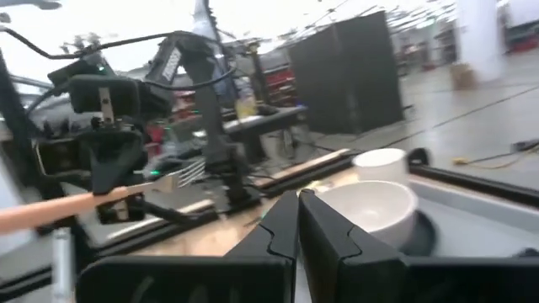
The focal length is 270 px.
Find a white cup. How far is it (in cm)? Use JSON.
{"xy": [381, 164], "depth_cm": 46.3}
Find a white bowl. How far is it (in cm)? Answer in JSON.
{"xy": [376, 203], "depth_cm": 41.5}
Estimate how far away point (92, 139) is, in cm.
28.1
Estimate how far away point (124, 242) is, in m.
0.630
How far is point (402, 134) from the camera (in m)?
3.466
